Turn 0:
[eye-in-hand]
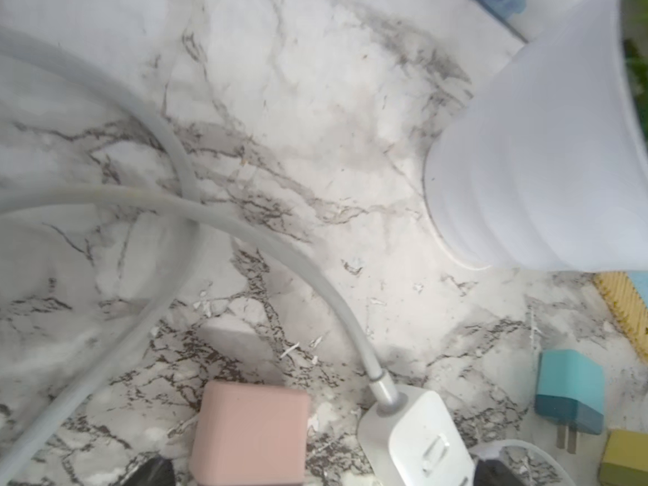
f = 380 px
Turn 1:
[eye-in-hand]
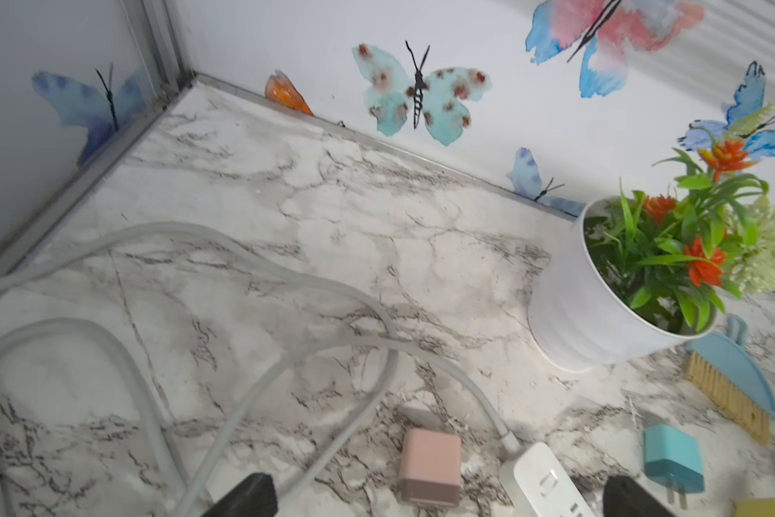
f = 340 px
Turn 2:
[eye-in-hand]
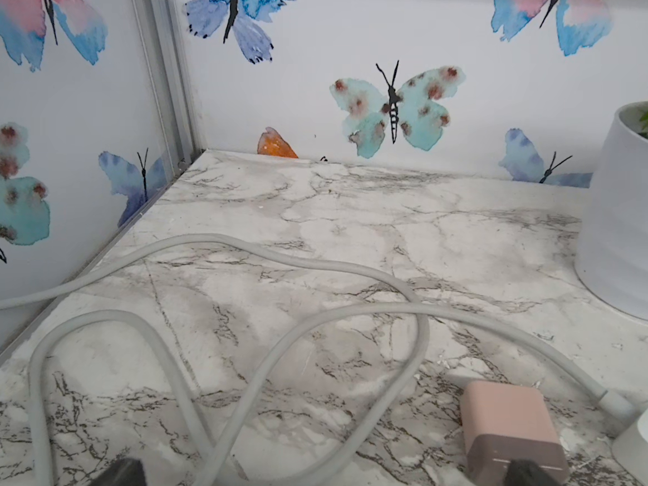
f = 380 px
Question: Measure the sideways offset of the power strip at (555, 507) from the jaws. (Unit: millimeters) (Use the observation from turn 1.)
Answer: Estimate: 89 mm right.

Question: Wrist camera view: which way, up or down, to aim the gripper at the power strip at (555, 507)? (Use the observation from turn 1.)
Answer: It's down.

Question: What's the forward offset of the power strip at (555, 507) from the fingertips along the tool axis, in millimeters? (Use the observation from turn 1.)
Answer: 98 mm ahead.

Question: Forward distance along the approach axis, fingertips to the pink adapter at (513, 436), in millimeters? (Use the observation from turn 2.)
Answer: 68 mm more.

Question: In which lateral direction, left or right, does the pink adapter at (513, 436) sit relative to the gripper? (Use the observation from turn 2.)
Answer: Looks like right.

